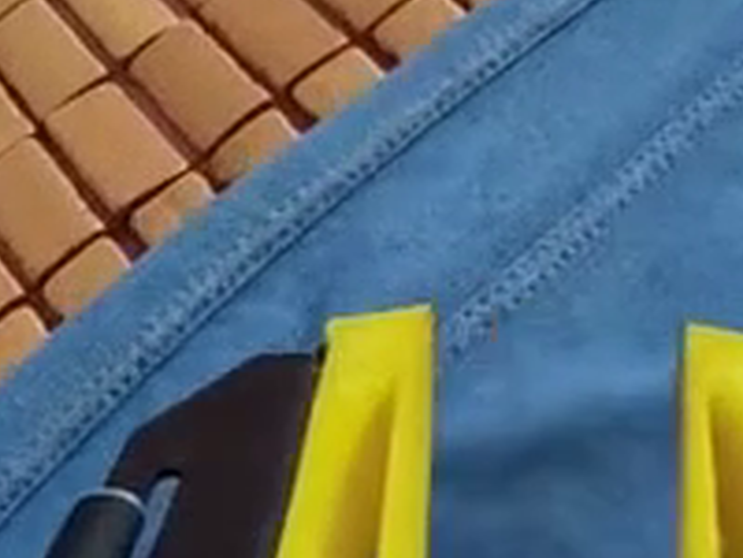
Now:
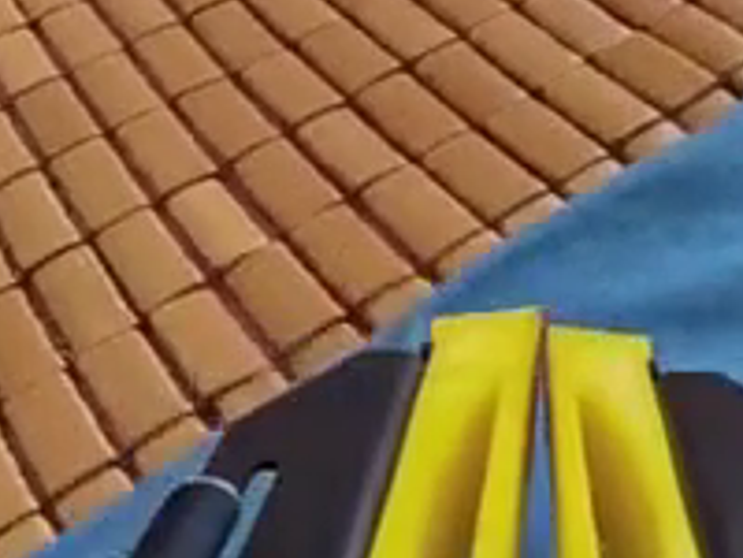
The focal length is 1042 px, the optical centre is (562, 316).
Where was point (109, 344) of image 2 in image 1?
[5, 159]
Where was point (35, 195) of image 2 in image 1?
out of view
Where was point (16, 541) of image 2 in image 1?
out of view
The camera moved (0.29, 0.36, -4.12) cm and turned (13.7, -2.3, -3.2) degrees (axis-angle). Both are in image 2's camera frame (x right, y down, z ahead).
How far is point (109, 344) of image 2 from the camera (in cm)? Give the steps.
In image 1: (5, 159)
Lens distortion: too large to triangulate
Depth ≈ 30.1 cm
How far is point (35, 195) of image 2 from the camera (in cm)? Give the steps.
In image 1: out of view, so can't triangulate
Depth ≈ 33.5 cm
